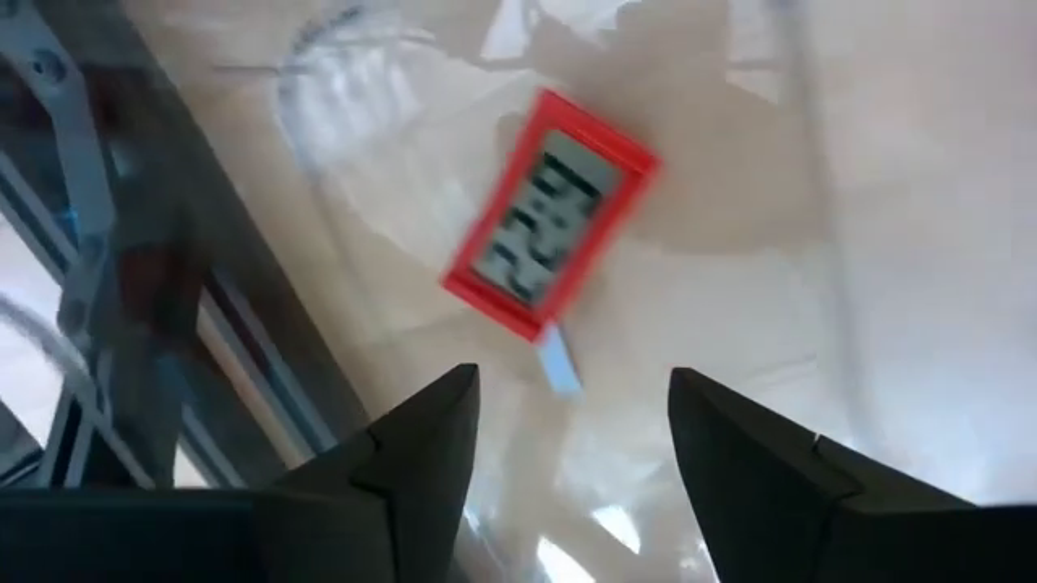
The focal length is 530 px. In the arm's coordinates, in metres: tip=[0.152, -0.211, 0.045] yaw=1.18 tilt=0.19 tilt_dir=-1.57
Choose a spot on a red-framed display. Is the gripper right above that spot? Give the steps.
Red-framed display: at (551, 217)
Going straight down, the gripper lands at: (590, 282)
Offset right in the picture ≈ -0.011 m
Offset up in the picture ≈ 0.024 m
Picture right, in the arm's axes = (cos(yaw), sin(yaw)) = (cos(1.18), sin(1.18)) = (0.381, 0.925)
Picture up, in the arm's axes = (-sin(yaw), cos(yaw)) = (-0.925, 0.381)
Move = offset right · picture right + offset up · picture up = -0.011 · (0.381, 0.925) + 0.024 · (-0.925, 0.381) = (-0.026, -0.001) m
Goal = tip + move = (0.152, -0.211) + (-0.026, -0.001) = (0.126, -0.212) m
Distance to move = √((-0.026)² + (-0.001)²) = 0.026 m
Lined up (within 0.02 m)? 0.026 ≥ 0.02, so no
